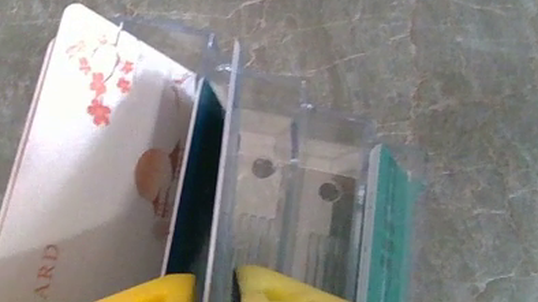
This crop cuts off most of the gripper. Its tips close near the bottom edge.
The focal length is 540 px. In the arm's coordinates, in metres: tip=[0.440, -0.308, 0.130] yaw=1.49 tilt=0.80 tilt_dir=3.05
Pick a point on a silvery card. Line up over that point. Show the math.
Silvery card: pixel (97, 181)
Where the gripper would land: (216, 295)
Error right in the picture ≈ -0.024 m
Error up in the picture ≈ 0.023 m
Picture right, in the arm's axes = (cos(yaw), sin(yaw)) = (cos(1.49), sin(1.49)) = (0.081, 0.997)
Picture up, in the arm's axes = (-sin(yaw), cos(yaw)) = (-0.997, 0.081)
Move = error right × picture right + error up × picture up = -0.024 × (0.081, 0.997) + 0.023 × (-0.997, 0.081) = (-0.025, -0.022) m
New position = tip + move = (0.440, -0.308) + (-0.025, -0.022) = (0.415, -0.330) m
Distance to move = √((-0.025)² + (-0.022)²) = 0.033 m
Lined up to begin with (within 0.02 m)? 0.033 ≥ 0.02, so no
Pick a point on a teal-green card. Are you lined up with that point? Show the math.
Teal-green card: pixel (391, 222)
Where the gripper would land: (216, 295)
Error right in the picture ≈ 0.058 m
Error up in the picture ≈ 0.022 m
Picture right, in the arm's axes = (cos(yaw), sin(yaw)) = (cos(1.49), sin(1.49)) = (0.081, 0.997)
Picture up, in the arm's axes = (-sin(yaw), cos(yaw)) = (-0.997, 0.081)
Move = error right × picture right + error up × picture up = 0.058 × (0.081, 0.997) + 0.022 × (-0.997, 0.081) = (-0.017, 0.060) m
New position = tip + move = (0.440, -0.308) + (-0.017, 0.060) = (0.423, -0.248) m
Distance to move = √((-0.017)² + 0.060²) = 0.062 m
Lined up (within 0.02 m)? 0.062 ≥ 0.02, so no
